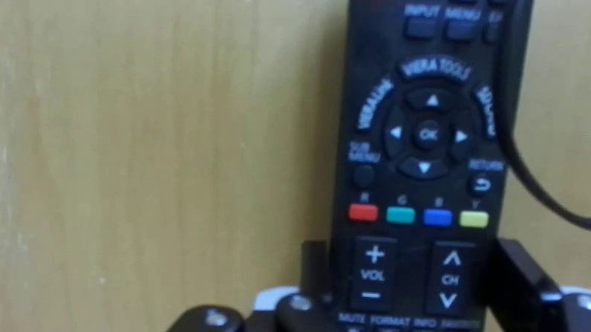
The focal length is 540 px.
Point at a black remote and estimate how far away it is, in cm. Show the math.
Position in the image: (420, 163)
Edges: (338, 160), (505, 173)
Size in pixels = sqrt((505 - 338)^2 + (173 - 160)^2) = 168 px
True size ≈ 4.7 cm
Distance from the camera = focal length * true size / size in pixels = 540 * 4.7 / 168 = 15.1 cm
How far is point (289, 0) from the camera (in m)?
0.167
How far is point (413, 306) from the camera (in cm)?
16.3
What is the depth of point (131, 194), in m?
0.180
